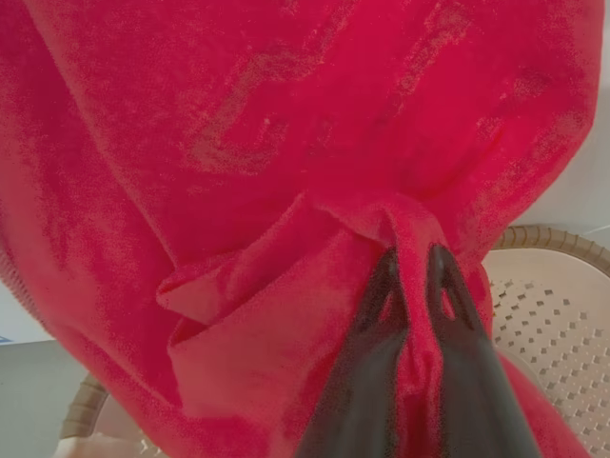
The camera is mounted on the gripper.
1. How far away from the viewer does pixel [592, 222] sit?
Approx. 9.6 in
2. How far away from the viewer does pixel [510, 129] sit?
Approx. 5.6 in
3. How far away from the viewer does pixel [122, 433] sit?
Approx. 9.3 in
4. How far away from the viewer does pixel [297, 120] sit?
Approx. 5.6 in
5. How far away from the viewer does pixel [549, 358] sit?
Approx. 12.4 in
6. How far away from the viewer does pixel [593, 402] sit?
Approx. 11.2 in
